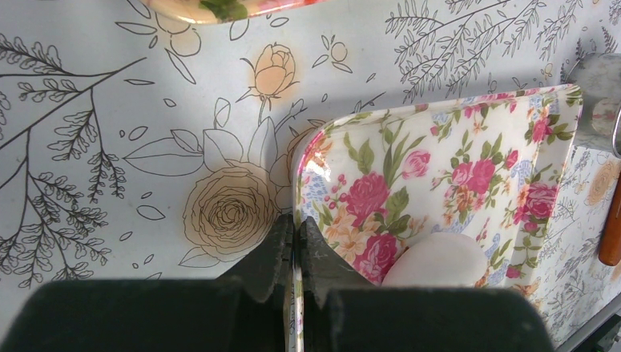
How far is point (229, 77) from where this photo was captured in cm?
11.9

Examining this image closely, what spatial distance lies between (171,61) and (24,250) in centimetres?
7.4

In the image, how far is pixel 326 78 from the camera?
13.9 centimetres

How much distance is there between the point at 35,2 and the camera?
3.41 inches

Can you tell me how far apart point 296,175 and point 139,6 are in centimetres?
7.7

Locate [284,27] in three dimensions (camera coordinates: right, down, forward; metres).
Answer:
(-0.009, -0.053, 0.123)

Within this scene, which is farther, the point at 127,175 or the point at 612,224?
the point at 612,224

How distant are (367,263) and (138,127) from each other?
0.129 meters

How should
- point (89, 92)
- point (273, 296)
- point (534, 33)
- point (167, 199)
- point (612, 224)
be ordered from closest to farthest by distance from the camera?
point (273, 296) < point (89, 92) < point (167, 199) < point (534, 33) < point (612, 224)

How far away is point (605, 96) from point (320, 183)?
0.679 ft

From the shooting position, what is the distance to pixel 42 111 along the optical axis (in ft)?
0.308

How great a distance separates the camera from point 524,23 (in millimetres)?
196

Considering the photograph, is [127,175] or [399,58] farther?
[399,58]

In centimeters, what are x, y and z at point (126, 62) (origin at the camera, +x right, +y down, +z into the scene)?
(-5.5, -3.4, 10.1)

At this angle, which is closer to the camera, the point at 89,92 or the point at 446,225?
the point at 89,92

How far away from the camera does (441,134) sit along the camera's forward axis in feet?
0.593

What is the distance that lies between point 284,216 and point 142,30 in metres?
0.082

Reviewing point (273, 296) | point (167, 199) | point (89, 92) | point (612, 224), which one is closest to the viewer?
point (273, 296)

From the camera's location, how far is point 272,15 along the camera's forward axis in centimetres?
12.0

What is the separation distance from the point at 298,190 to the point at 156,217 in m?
0.054

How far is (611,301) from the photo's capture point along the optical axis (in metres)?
0.506

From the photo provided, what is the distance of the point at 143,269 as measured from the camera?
0.123 metres

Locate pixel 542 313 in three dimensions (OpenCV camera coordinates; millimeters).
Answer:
(247, 147, 368)
